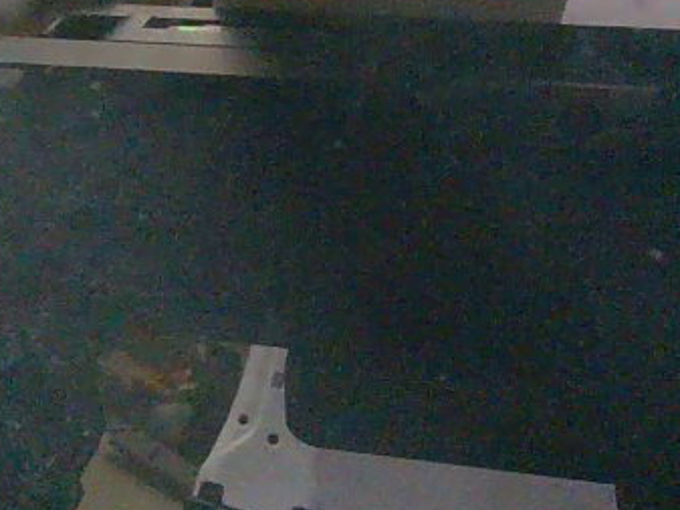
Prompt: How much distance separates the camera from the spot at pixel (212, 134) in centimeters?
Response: 5.3

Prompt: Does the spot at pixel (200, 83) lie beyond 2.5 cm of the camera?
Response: Yep

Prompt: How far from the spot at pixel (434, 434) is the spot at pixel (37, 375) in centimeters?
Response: 3.2

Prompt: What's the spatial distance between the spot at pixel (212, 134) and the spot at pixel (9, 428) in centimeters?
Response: 3.2

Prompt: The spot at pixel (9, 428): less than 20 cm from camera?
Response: Yep

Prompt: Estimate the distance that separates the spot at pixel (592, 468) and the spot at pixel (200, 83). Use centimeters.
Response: 4.3

